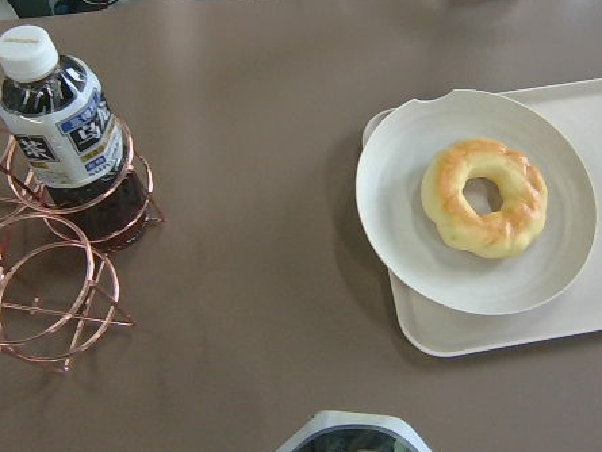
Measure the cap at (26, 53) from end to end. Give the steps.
Physical size ≈ 3.2 cm
Endpoints: (13, 28), (39, 78)
Apparent size = √((39 − 13)² + (78 − 28)²) = 56 px
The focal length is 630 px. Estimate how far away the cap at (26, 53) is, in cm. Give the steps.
Depth = focal length × physical size / apparent size = 630 × 3.2 / 56 = 36.0 cm
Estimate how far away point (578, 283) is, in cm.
50.8
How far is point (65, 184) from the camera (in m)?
0.43
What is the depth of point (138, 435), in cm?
46.3
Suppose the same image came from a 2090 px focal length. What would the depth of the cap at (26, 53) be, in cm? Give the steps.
Depth = focal length × physical size / apparent size = 2090 × 3.2 / 56 = 119.4 cm
